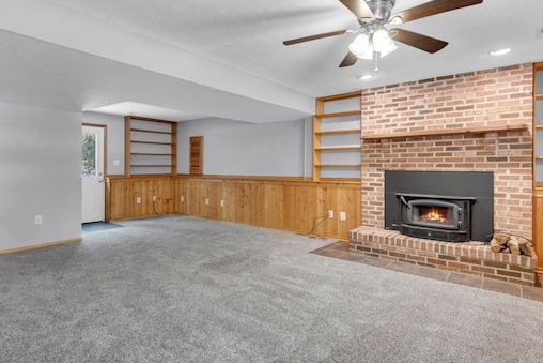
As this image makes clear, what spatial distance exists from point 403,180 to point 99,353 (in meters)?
3.96

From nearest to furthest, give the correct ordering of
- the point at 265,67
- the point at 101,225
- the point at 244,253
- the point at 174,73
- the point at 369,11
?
the point at 369,11
the point at 174,73
the point at 265,67
the point at 244,253
the point at 101,225

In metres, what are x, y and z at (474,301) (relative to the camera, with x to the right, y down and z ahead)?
(1.77, 1.04, 2.85)

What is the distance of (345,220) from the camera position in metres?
5.14

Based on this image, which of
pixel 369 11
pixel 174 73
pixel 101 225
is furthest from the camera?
pixel 101 225

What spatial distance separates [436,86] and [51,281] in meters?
5.05

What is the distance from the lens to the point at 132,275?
3407mm

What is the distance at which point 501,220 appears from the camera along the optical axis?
379cm

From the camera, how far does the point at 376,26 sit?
2269 mm

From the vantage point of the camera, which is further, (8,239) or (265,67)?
(8,239)

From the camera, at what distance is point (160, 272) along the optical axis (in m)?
3.51

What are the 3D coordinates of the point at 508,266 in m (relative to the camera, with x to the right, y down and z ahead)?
(2.47, 0.87, 3.39)

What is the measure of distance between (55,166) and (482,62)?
5.93 metres

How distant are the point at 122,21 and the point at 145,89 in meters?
1.10

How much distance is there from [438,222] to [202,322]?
10.5 feet

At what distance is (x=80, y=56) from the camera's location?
8.14 ft

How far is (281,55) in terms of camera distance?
323 centimetres

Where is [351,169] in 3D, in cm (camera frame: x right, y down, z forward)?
(130, -20, 518)

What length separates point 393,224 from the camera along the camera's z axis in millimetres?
4519

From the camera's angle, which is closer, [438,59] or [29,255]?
[438,59]

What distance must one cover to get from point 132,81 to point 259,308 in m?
2.55

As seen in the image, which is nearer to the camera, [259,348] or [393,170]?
[259,348]

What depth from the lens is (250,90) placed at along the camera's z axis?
13.0 feet
